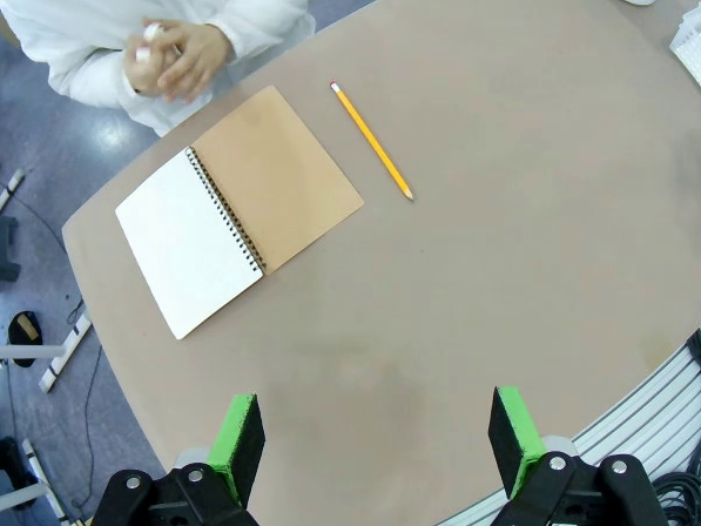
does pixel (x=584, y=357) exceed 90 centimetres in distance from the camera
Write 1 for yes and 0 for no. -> 0
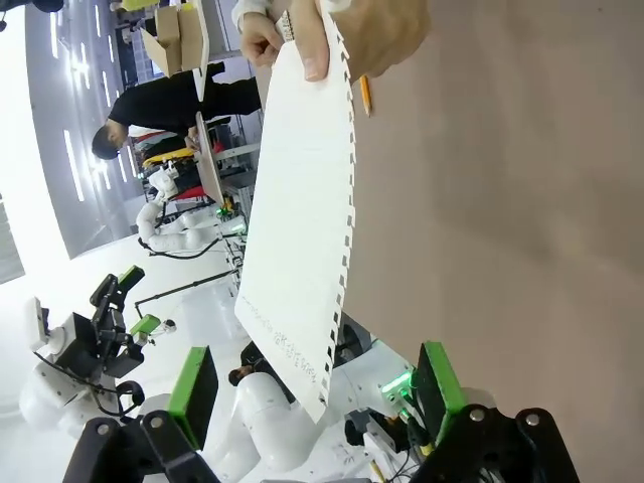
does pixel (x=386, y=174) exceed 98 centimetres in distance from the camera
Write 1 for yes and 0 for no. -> 0
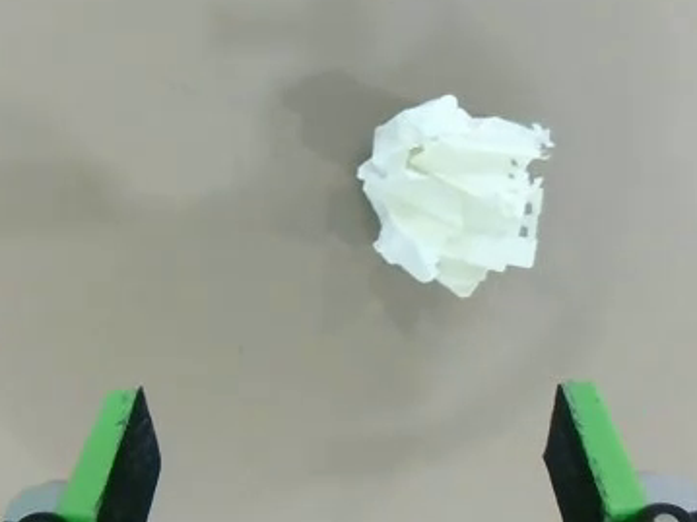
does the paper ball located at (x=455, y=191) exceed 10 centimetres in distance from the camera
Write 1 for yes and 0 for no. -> 1
